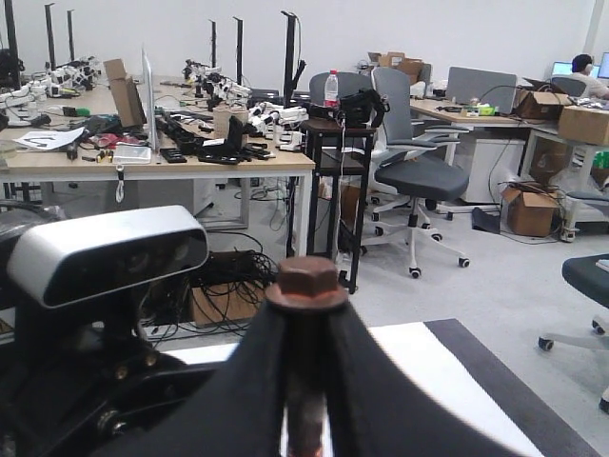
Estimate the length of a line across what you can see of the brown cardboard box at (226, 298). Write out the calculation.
Physical span ≈ 14.3 cm
Edges: (224, 283), (229, 318)
Apparent span = √((229 - 224)² + (318 - 283)²) = 35 px
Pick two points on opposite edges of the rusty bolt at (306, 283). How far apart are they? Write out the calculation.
Physical span ≈ 1.2 cm
Edges: (306, 257), (306, 309)
Apparent span = 309 - 257 = 52 px
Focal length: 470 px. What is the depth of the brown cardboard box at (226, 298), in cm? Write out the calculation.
Depth = focal length × physical span / apparent span = 470 × 14.3 / 35 = 192.0 cm
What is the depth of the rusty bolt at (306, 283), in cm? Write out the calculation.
Depth = focal length × physical span / apparent span = 470 × 1.2 / 52 = 10.8 cm
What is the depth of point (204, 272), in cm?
201.8
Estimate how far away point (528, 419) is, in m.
0.63
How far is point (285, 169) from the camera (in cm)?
175.9
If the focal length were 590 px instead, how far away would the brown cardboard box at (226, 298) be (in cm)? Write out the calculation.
Depth = focal length × physical span / apparent span = 590 × 14.3 / 35 = 241.1 cm
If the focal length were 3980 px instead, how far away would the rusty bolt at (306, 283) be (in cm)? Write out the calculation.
Depth = focal length × physical span / apparent span = 3980 × 1.2 / 52 = 91.8 cm
